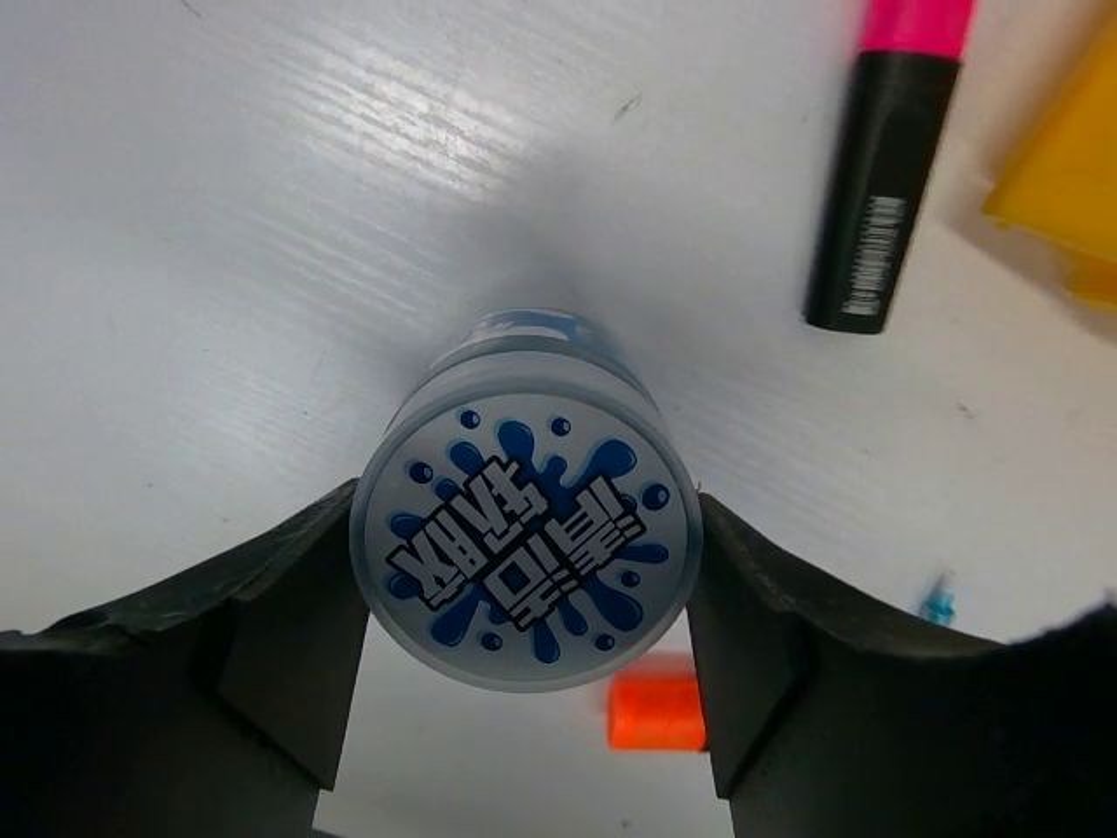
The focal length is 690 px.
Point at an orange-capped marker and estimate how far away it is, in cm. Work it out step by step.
Position in the image: (653, 707)
Endpoints: (656, 749), (658, 674)
Apparent size = √((658 - 656)² + (749 - 674)²) = 75 px
Physical size ≈ 2.5 cm
Distance = focal length × physical size / apparent size = 690 × 2.5 / 75 = 23.0 cm
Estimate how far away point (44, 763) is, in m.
0.056
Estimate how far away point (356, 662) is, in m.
0.129
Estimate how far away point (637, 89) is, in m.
0.186
